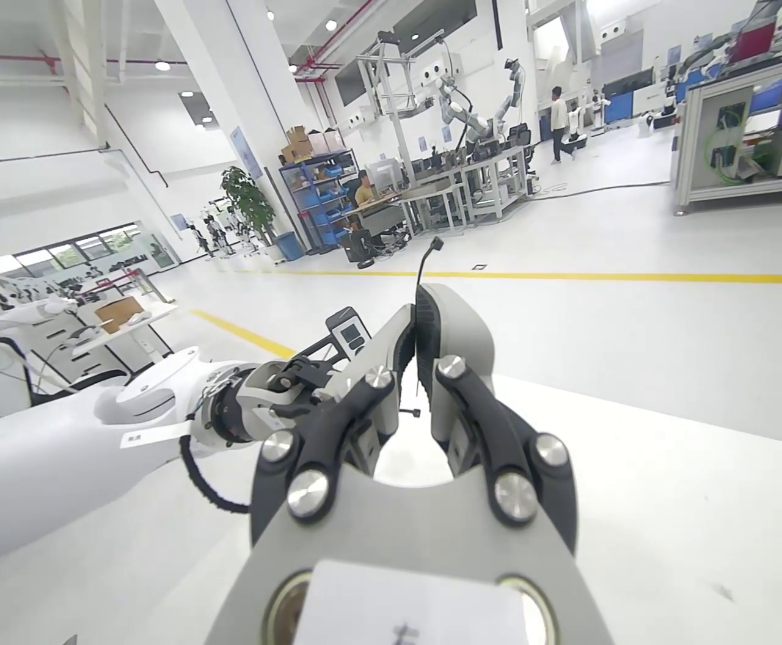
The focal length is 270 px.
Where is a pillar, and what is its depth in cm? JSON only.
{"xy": [229, 43], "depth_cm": 400.1}
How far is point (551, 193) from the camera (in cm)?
406.3
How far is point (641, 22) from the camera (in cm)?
452.8
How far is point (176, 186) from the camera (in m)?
5.729
